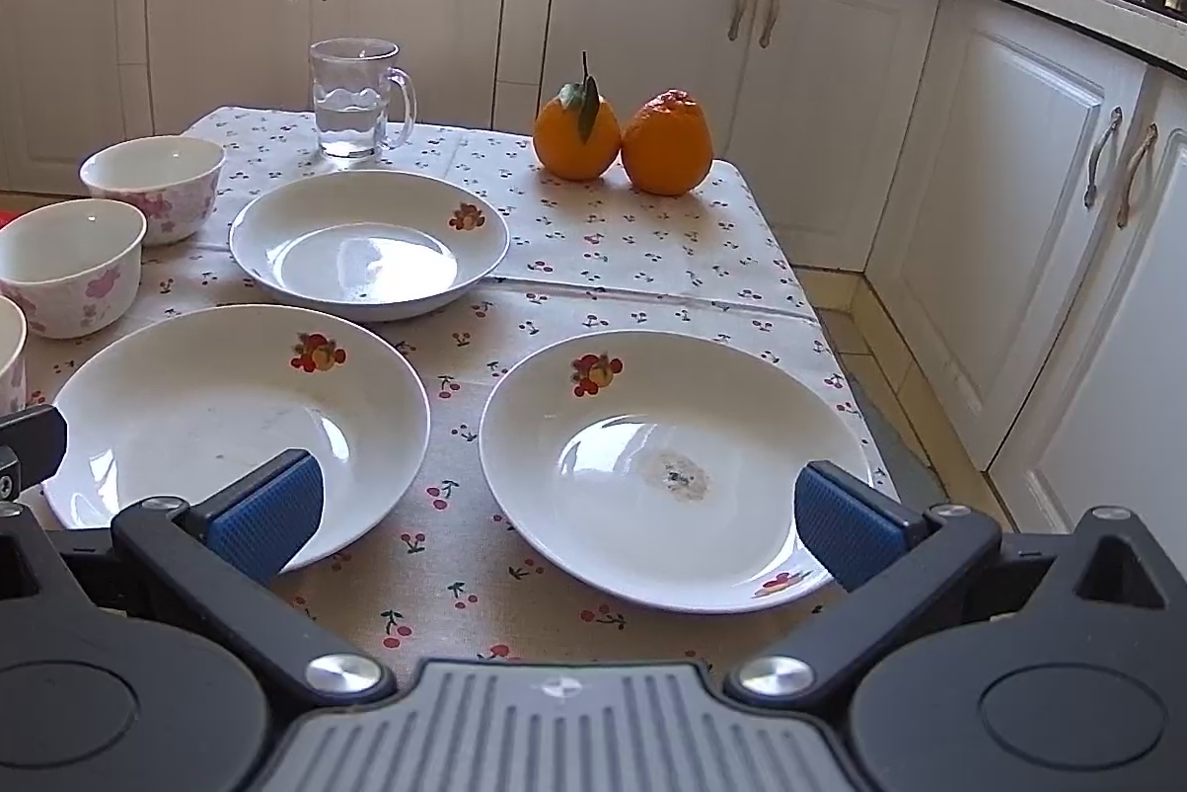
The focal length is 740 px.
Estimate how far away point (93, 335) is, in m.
0.375
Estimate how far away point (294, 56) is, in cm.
132.5
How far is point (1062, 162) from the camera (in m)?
0.870
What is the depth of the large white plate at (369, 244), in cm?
48.4
